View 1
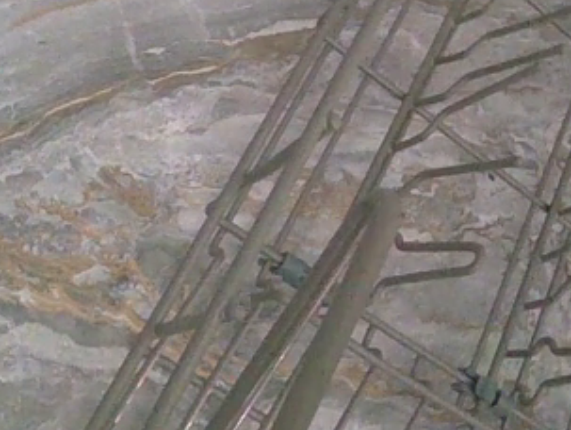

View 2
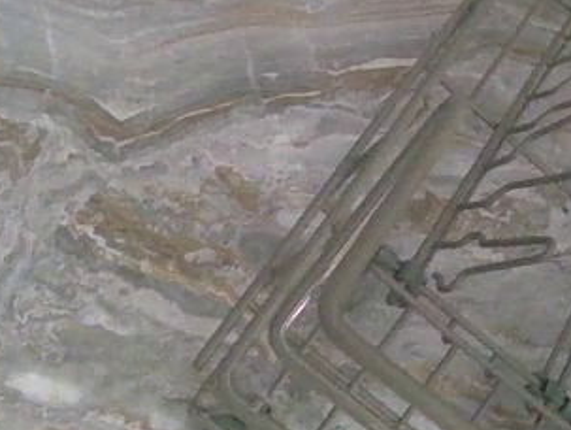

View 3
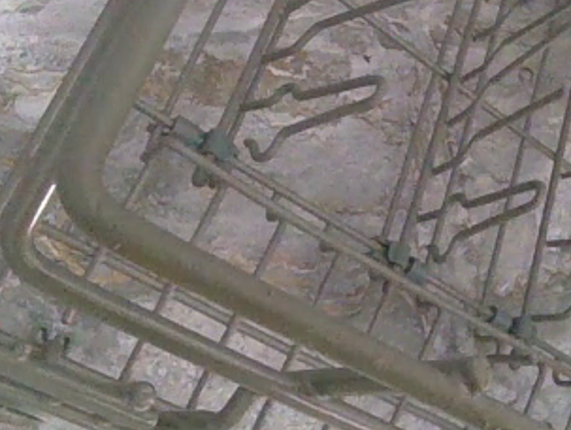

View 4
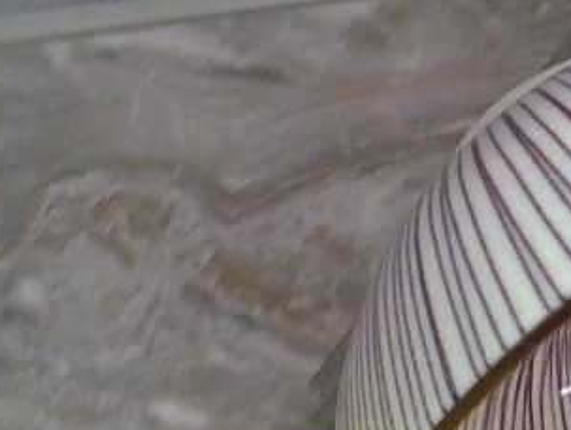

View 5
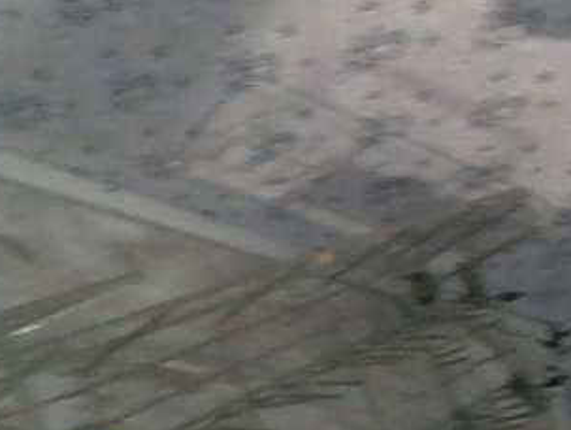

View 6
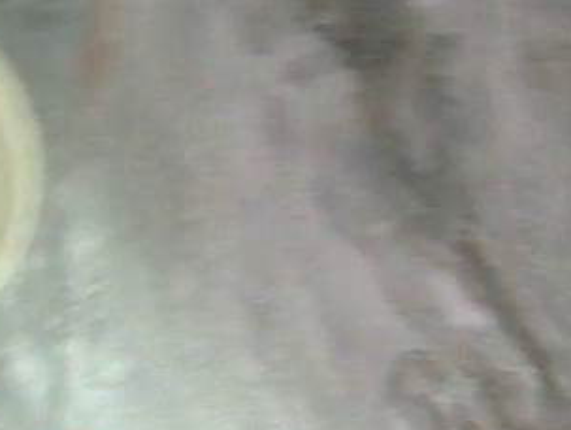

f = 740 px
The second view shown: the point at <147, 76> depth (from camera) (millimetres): 408
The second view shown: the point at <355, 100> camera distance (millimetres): 438
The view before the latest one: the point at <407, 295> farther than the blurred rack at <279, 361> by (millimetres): 107
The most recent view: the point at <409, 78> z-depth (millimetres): 315
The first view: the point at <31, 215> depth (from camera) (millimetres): 331
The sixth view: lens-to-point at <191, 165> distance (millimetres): 301
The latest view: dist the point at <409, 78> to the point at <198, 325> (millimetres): 137
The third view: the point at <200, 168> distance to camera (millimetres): 353
